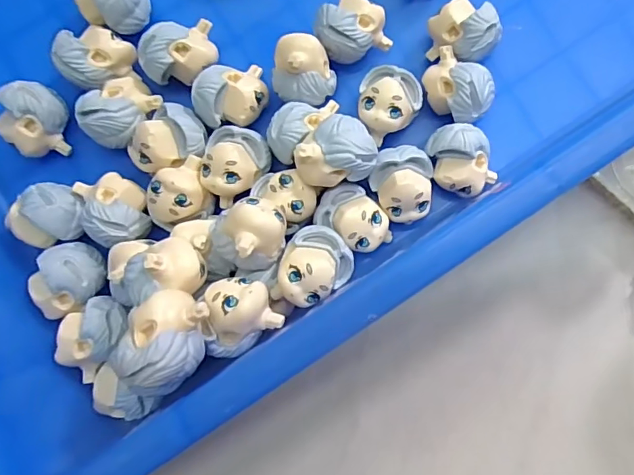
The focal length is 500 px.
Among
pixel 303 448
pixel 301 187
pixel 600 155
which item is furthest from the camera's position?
pixel 303 448

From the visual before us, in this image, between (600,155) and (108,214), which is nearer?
(600,155)

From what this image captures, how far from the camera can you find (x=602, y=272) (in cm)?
18.8

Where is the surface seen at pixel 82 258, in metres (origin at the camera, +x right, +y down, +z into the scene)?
(-0.084, 0.007, 0.197)

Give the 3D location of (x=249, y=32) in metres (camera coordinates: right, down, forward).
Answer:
(-0.027, -0.087, 0.211)

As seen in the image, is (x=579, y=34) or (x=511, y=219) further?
(x=579, y=34)

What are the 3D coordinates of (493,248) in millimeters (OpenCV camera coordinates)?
(72, 4, 192)

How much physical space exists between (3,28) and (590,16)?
245mm

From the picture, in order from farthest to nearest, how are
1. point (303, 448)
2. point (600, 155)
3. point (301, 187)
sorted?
point (303, 448) > point (301, 187) > point (600, 155)

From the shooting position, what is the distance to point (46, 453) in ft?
0.577

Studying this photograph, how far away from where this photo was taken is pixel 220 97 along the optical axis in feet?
0.622

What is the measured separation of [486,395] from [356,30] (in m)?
0.151

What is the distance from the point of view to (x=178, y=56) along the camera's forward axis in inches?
7.61

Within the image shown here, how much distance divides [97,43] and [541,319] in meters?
0.203

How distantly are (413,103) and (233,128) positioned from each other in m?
0.069

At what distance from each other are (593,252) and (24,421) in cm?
21.1

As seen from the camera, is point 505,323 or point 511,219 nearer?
point 511,219

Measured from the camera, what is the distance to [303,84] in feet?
0.603

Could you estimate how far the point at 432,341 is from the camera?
0.637 ft

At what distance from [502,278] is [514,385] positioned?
4.3cm

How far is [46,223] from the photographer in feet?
0.645

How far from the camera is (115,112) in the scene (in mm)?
191

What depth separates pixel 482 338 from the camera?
19.3 centimetres
